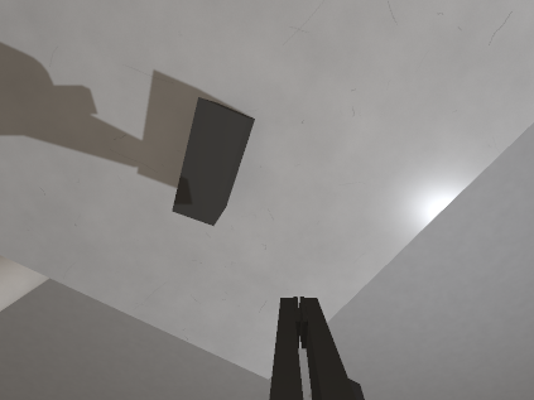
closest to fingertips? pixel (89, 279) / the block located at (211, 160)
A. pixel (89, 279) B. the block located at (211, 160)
B.
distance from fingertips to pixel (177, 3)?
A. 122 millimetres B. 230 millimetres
B.
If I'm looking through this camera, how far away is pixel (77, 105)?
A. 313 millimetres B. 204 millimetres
B.
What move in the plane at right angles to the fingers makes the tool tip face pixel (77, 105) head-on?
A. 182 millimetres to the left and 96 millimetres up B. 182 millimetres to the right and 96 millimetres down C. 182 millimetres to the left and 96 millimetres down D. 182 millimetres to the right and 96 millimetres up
A.
